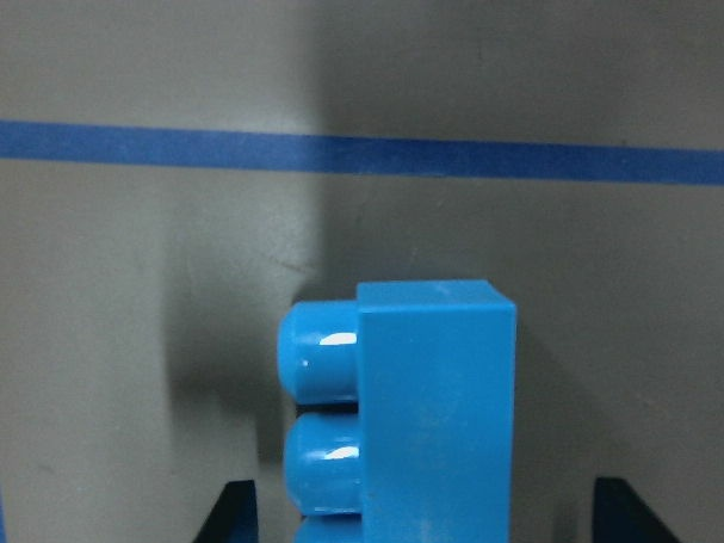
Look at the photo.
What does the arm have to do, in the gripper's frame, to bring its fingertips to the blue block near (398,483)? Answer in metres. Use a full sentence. From the current fingertip position, the blue block near (398,483) is reached by moving 0.009 m to the left, 0.012 m up and 0.022 m back.
